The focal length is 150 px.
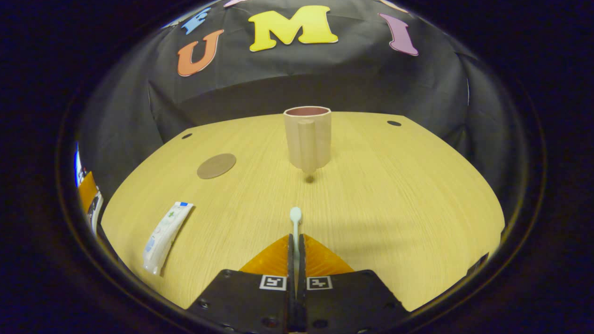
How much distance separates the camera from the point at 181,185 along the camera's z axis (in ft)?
0.815

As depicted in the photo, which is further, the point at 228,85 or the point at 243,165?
the point at 228,85

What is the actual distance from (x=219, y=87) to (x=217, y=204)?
0.595 metres

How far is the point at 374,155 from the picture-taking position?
0.921 feet

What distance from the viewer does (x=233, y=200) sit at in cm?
21.1

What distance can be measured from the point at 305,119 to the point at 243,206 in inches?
6.55

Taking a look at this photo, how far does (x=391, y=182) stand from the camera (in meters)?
0.212

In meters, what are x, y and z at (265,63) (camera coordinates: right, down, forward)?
(-0.126, -0.459, 0.442)

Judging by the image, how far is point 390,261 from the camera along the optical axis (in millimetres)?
107

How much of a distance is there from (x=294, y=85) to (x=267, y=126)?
0.738 ft

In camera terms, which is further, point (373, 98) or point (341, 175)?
point (373, 98)

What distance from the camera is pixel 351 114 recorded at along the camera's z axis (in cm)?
53.4

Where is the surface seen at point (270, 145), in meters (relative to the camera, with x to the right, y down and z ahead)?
(-0.062, -0.058, 0.350)

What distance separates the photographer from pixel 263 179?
0.248 meters

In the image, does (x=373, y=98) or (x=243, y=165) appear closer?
(x=243, y=165)

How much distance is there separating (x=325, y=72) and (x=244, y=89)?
33.2 cm

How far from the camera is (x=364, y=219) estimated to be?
163 millimetres
